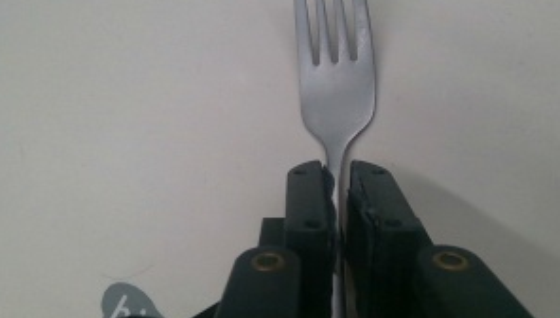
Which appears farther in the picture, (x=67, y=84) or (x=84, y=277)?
(x=67, y=84)

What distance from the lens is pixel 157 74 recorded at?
0.514ft

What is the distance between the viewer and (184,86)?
5.96 inches

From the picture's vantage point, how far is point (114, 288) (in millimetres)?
139

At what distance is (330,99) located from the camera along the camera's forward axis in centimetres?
12.9

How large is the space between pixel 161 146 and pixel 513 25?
119 millimetres

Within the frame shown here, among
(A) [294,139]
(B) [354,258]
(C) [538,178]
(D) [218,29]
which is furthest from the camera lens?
(D) [218,29]

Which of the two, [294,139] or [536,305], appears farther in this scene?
[294,139]

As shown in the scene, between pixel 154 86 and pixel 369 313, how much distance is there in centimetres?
11.7

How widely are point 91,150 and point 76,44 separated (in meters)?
0.050

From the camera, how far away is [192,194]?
0.455 feet

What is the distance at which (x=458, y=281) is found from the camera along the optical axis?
0.062 metres

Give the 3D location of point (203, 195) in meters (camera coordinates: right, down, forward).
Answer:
(-0.025, 0.012, 0.137)

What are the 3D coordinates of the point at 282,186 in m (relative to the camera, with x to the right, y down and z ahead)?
(0.001, 0.009, 0.128)

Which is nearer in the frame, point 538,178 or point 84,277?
point 538,178

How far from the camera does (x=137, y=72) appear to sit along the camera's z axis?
0.161m

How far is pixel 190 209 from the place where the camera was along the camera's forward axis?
137 millimetres

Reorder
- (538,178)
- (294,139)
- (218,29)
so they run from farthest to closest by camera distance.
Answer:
(218,29) > (294,139) > (538,178)

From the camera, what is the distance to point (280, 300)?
60mm

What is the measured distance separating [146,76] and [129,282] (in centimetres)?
7.5

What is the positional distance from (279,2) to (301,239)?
100mm

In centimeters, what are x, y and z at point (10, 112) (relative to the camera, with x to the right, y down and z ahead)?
(-11.3, -1.9, 17.8)

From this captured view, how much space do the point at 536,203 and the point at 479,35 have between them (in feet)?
0.168
